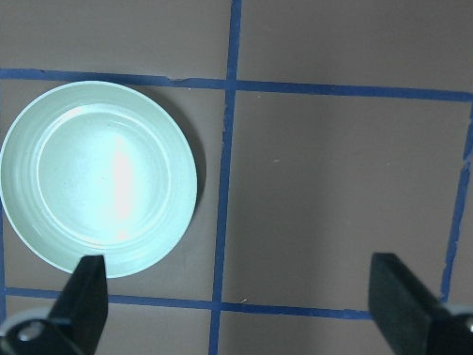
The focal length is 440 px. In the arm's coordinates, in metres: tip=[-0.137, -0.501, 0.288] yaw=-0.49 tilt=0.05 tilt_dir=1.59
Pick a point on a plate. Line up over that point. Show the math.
Plate: pixel (99, 178)
Spot straight below the gripper: (230, 149)
Error right in the picture ≈ -0.134 m
Error up in the picture ≈ -0.027 m
Picture right, in the arm's axes = (cos(yaw), sin(yaw)) = (cos(-0.49), sin(-0.49)) = (0.882, -0.471)
Picture up, in the arm's axes = (-sin(yaw), cos(yaw)) = (0.471, 0.882)
Move = error right × picture right + error up × picture up = -0.134 × (0.882, -0.471) + (-0.027) × (0.471, 0.882) = (-0.131, 0.039) m
Target = tip + move = (-0.137, -0.501) + (-0.131, 0.039) = (-0.268, -0.462) m
Length of the move = √((-0.131)² + 0.039²) = 0.137 m
Lined up to begin with (within 0.02 m)? 0.137 ≥ 0.02, so no
